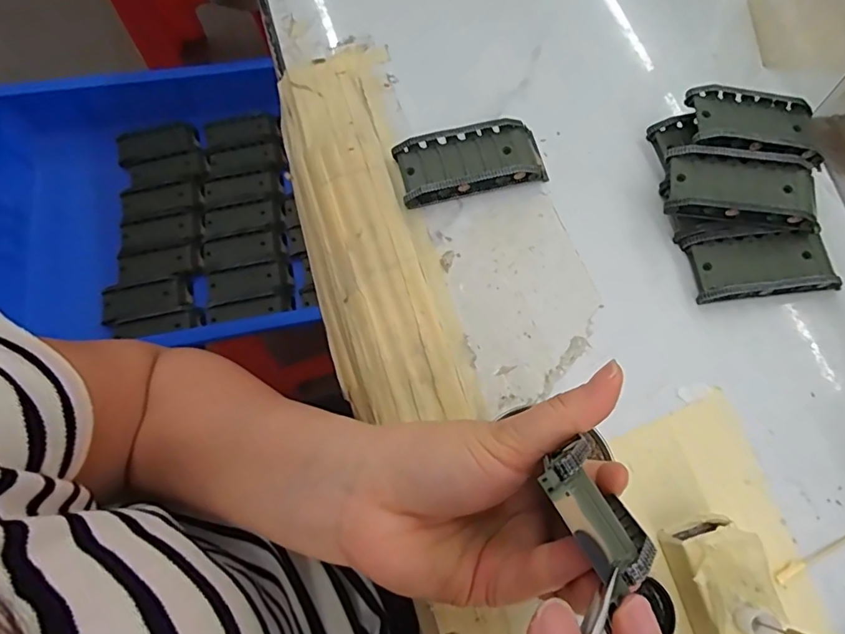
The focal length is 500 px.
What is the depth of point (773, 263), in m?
0.310
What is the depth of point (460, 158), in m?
0.327
